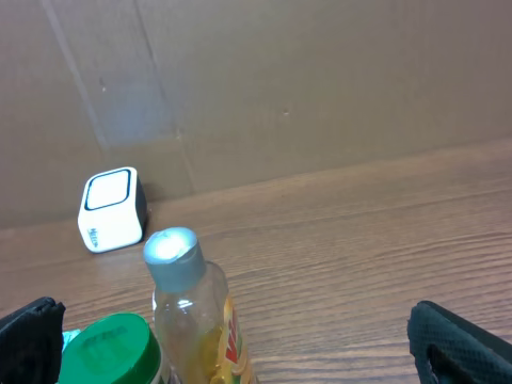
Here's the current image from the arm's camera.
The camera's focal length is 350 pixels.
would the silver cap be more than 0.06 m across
no
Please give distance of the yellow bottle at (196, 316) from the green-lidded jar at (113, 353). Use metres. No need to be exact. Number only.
0.09
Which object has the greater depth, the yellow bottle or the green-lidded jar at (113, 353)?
green-lidded jar
